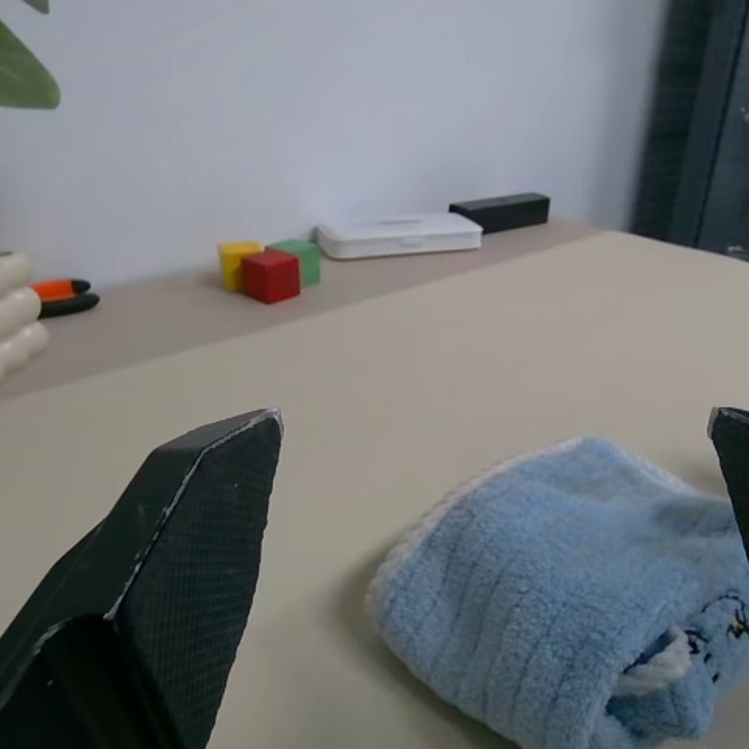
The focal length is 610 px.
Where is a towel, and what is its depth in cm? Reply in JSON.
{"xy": [570, 599], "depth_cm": 19.8}
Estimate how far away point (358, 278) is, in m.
0.66
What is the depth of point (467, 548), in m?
0.22
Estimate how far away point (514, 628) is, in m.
0.20
